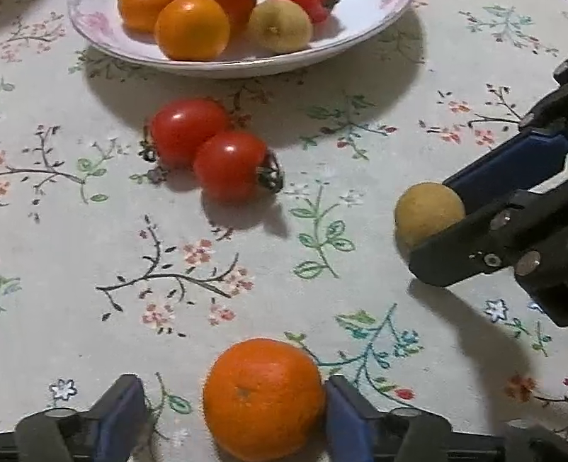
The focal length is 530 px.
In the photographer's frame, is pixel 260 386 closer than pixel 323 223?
Yes

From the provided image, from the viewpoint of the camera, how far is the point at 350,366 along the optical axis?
173 millimetres

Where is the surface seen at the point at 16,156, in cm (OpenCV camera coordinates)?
(-12.6, -3.7, 22.8)

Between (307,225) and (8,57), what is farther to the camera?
(8,57)

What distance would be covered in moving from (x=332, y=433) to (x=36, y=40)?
10.92 inches

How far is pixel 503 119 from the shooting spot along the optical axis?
0.764 ft

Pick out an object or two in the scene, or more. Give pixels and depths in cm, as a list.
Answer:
- flowered plate [95,23]: 24.6 cm
- mandarin orange [263,399]: 13.9 cm
- small tan longan [428,215]: 18.2 cm

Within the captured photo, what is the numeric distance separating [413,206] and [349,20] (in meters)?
0.127

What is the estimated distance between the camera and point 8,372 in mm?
170

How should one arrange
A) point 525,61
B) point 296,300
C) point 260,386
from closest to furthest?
1. point 260,386
2. point 296,300
3. point 525,61

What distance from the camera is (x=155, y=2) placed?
24.8cm

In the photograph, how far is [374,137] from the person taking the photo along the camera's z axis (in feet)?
0.751

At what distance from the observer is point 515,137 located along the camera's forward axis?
166 millimetres

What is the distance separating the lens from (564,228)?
0.109 metres

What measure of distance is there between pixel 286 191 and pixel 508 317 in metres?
0.099

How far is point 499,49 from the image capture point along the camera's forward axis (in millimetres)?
262

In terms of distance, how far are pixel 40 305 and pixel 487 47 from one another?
0.253 m

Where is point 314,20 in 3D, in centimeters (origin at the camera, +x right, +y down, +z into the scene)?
(1.6, -10.5, 25.2)
